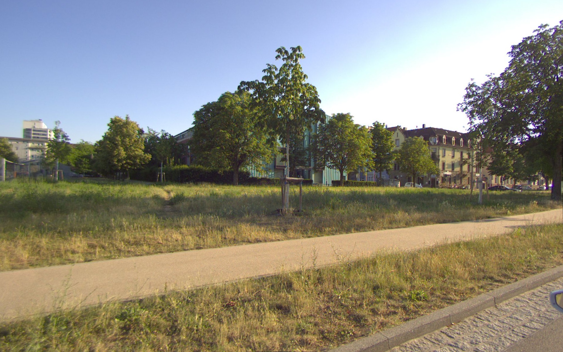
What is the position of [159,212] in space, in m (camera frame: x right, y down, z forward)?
(-4.49, 1.19, 10.43)

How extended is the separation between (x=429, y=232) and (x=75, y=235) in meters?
8.47

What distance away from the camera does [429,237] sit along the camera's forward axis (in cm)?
737

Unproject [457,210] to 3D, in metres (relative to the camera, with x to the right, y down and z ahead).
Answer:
(7.19, 1.28, 11.90)

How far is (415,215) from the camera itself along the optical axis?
389 inches

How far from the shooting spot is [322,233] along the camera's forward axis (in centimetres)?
743

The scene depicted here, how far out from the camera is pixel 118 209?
9.40 meters

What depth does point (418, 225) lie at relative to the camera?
29.9ft

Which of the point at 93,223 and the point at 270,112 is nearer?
the point at 93,223

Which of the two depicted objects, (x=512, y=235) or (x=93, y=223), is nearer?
(x=93, y=223)

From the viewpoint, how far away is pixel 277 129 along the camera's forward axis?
27.1ft

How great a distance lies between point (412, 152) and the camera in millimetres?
48908

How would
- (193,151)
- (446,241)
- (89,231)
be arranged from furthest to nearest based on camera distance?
(193,151) → (446,241) → (89,231)

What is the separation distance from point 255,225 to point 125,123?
3866 cm

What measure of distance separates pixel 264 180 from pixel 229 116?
13.3m

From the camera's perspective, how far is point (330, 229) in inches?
305

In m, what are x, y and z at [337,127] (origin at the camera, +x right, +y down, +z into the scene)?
(7.73, -6.87, 41.06)

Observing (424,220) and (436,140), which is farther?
(436,140)

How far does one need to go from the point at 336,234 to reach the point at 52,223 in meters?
6.56

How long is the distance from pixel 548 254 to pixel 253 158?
1119 inches

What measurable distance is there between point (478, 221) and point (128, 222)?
11.0 m

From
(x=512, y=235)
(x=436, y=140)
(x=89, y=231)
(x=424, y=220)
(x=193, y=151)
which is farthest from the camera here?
(x=436, y=140)

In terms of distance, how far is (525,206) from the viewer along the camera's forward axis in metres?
14.9
